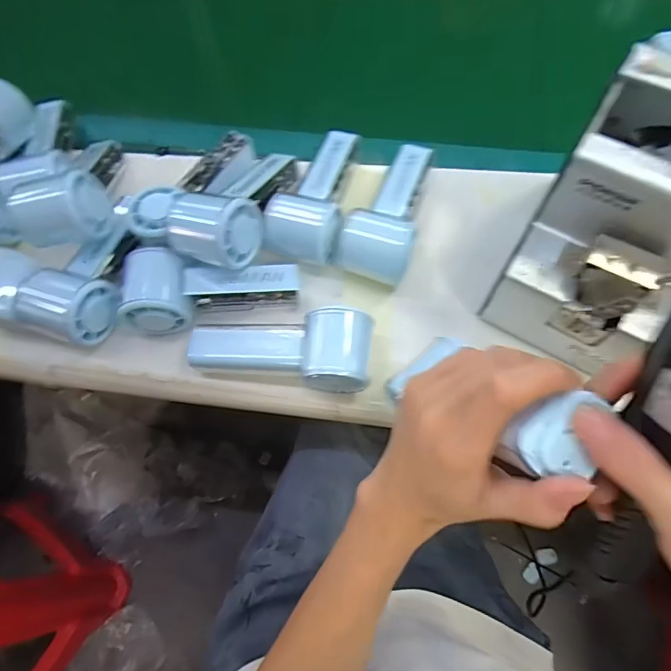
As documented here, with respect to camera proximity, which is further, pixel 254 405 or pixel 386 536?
pixel 254 405

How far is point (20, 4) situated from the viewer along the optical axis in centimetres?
67.6

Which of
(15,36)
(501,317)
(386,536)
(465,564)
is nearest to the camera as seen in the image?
(386,536)

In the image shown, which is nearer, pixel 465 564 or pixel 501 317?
pixel 501 317

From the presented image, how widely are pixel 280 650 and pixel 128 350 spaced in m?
0.276

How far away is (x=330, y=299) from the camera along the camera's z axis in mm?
412

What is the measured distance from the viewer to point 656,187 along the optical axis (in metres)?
0.271

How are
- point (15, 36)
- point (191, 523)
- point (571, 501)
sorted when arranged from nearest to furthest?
point (571, 501) < point (15, 36) < point (191, 523)

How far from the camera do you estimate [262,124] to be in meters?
1.352

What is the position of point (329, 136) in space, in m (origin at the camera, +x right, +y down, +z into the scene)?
(-0.006, -0.200, 0.448)

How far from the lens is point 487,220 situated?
42.6 centimetres

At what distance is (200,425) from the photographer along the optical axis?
1.040 m

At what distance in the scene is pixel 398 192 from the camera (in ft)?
1.353

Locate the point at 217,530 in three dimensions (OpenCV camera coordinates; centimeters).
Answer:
(-26.5, 43.8, 100.0)

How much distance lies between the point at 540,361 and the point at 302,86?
131.9 cm

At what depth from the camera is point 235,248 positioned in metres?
0.359

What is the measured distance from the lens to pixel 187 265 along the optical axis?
0.381 m

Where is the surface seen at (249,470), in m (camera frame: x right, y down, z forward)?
(-0.202, 0.317, 1.041)

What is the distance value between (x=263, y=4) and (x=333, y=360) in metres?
1.147

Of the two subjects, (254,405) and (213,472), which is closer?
(254,405)

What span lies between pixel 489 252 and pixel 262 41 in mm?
1090

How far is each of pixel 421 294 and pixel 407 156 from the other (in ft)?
0.452

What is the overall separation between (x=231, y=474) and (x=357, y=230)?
81.8cm
